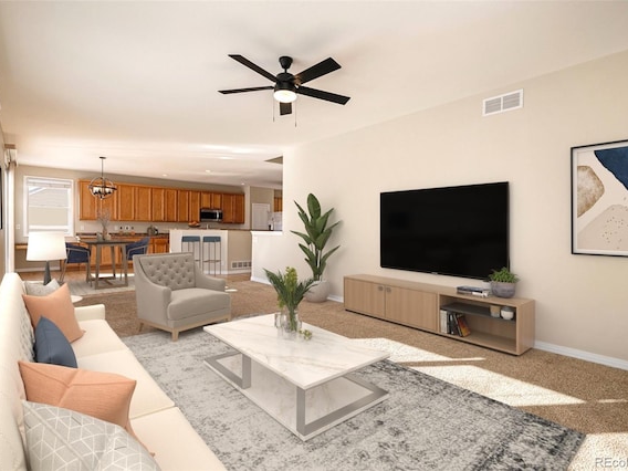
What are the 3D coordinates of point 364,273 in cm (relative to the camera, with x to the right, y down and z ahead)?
(76, 58, 536)

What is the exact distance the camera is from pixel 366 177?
5.33 metres

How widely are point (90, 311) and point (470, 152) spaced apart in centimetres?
420

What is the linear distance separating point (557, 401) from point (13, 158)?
9683mm

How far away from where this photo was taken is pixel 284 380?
8.89 feet

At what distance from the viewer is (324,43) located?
2895mm

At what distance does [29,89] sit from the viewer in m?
3.84

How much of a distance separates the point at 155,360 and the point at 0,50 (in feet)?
9.69

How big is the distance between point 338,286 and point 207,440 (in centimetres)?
393

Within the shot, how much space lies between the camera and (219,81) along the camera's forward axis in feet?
11.9

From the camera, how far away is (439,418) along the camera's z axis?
225 cm

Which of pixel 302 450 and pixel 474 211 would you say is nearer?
pixel 302 450

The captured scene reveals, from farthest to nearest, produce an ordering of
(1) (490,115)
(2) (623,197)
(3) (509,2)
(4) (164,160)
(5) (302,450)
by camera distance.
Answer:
(4) (164,160), (1) (490,115), (2) (623,197), (3) (509,2), (5) (302,450)

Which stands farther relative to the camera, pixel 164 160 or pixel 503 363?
pixel 164 160

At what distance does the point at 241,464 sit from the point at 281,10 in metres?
2.81

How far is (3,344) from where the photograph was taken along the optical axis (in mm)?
1228

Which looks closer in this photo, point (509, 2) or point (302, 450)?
point (302, 450)

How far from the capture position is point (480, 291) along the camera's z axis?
3.71m

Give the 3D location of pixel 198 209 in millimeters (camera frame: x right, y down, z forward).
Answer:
(-3558, -800, 10899)

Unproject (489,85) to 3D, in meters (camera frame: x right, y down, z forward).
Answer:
(1.84, -1.57, 3.74)

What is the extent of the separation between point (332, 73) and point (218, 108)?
173 cm

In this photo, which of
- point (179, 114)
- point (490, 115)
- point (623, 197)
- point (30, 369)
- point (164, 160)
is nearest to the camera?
point (30, 369)

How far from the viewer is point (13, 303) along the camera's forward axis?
1.83 m
